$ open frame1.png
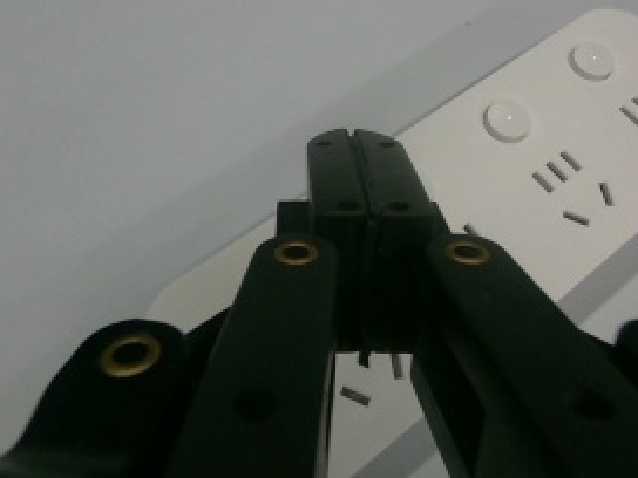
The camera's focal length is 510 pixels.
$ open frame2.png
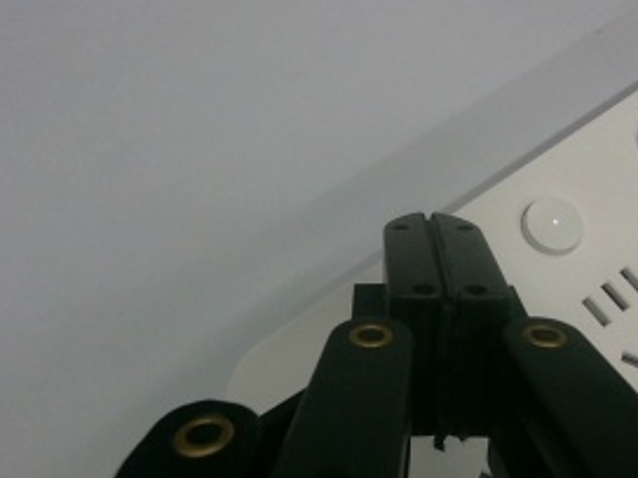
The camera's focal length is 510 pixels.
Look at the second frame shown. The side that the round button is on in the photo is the right.
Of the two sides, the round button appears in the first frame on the right.
